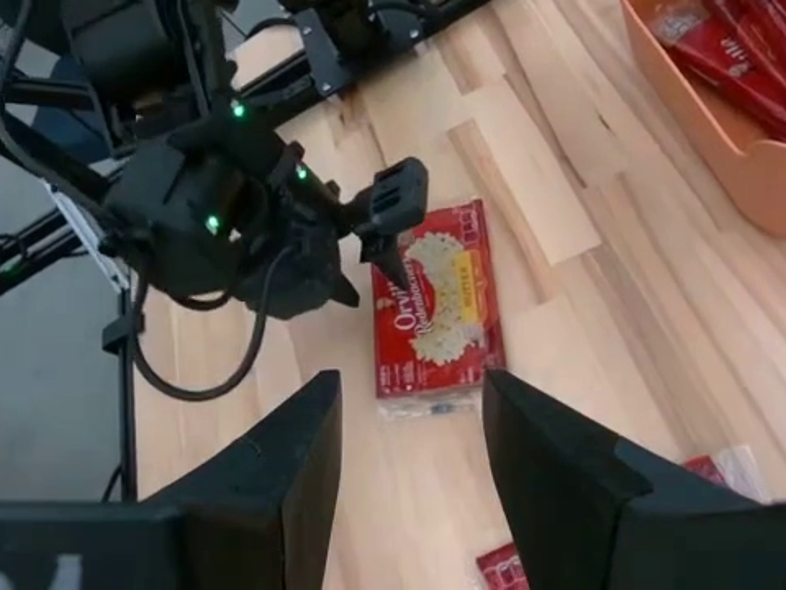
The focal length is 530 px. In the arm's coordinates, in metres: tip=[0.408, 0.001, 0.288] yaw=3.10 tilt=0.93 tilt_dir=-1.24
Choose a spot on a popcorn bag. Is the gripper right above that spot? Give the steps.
Popcorn bag: pixel (439, 336)
Spot straight below the gripper: (583, 515)
Error right in the image ≈ -0.079 m
Error up in the image ≈ 0.129 m
Image right, in the arm's axes = (cos(yaw), sin(yaw)) = (cos(3.10), sin(3.10)) = (-0.999, 0.042)
Image up, in the arm's axes = (-sin(yaw), cos(yaw)) = (-0.042, -0.999)
Move = error right · image right + error up · image up = -0.079 · (-0.999, 0.042) + 0.129 · (-0.042, -0.999) = (0.074, -0.132) m
New position = tip + move = (0.408, 0.001) + (0.074, -0.132) = (0.482, -0.131) m
Distance to move = √(0.074² + (-0.132)²) = 0.151 m
Lined up (within 0.02 m)? 0.151 ≥ 0.02, so no
